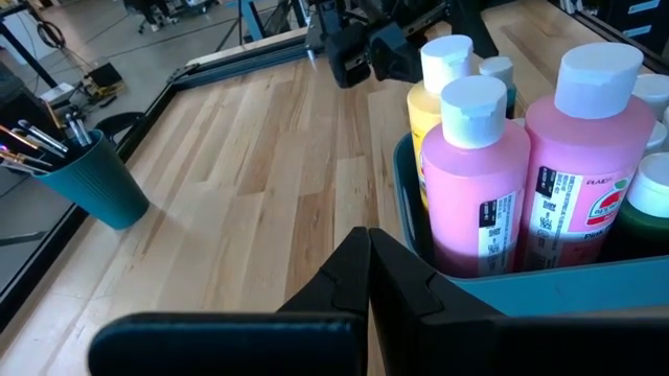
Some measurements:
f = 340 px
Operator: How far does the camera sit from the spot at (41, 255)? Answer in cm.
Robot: 40.6
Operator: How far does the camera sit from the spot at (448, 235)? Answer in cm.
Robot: 18.4
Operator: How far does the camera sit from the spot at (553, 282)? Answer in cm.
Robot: 17.6
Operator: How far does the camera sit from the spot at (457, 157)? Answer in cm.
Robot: 15.4
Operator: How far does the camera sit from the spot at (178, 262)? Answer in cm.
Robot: 35.7
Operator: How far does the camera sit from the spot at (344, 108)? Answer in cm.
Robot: 49.2
